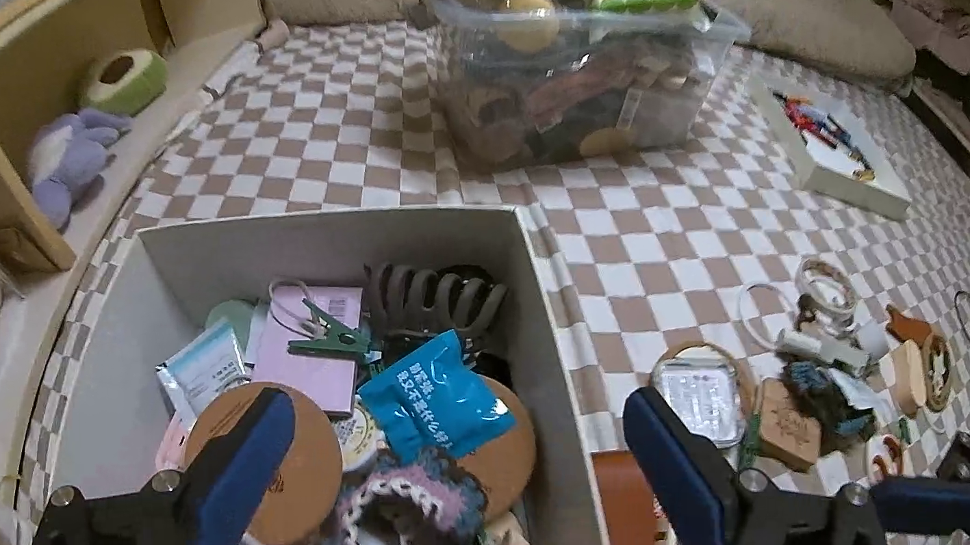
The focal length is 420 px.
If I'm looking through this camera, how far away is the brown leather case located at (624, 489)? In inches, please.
It's roughly 9.0in from the lens.

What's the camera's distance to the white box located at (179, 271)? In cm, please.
Somewhere near 25.9cm.

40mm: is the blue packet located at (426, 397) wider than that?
yes

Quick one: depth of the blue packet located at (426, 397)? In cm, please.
About 21.8cm from the camera.

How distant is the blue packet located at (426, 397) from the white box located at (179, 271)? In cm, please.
The distance is about 20.1cm.

